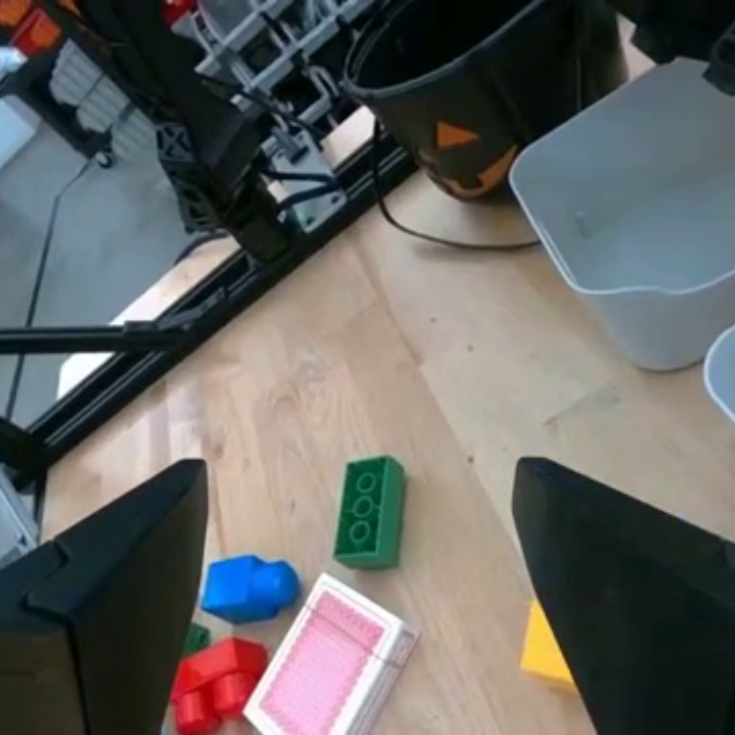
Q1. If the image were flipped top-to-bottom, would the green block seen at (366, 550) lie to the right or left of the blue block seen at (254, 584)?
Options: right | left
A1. right

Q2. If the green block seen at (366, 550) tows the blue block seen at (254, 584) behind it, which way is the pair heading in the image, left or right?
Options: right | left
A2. right

